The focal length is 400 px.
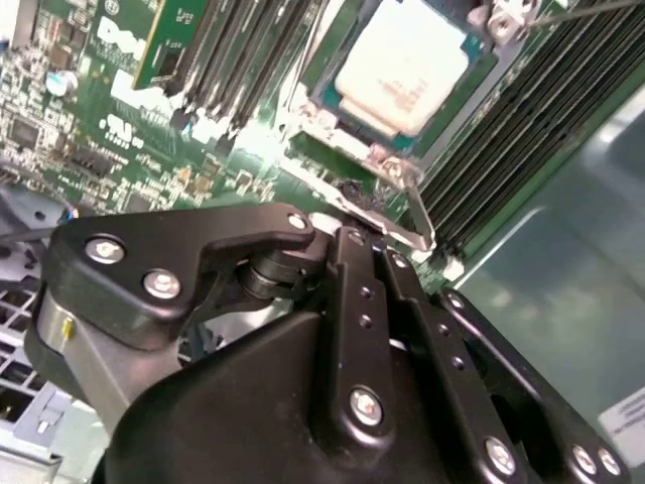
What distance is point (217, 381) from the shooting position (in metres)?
0.062

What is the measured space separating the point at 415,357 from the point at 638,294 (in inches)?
3.69

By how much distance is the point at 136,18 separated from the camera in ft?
0.521

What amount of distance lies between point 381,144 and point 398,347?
0.109m

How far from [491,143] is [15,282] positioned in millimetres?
263

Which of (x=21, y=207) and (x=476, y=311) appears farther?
(x=21, y=207)

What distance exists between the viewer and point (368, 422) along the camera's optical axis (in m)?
0.060

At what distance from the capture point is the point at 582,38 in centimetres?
15.8

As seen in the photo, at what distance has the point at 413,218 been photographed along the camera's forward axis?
0.626 feet

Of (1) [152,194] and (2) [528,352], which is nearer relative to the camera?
(2) [528,352]

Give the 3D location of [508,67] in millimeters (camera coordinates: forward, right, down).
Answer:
(164, 78, -72)

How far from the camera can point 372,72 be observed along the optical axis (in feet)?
0.525

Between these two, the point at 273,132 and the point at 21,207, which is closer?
the point at 273,132

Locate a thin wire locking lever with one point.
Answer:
(417, 207)

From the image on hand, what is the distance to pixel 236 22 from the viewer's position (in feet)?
0.510

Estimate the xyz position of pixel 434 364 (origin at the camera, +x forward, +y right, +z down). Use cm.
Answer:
(8.2, 2.3, 2.6)

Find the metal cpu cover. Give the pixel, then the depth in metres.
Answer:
[343, 136], 0.177 metres

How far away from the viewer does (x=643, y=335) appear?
0.406ft
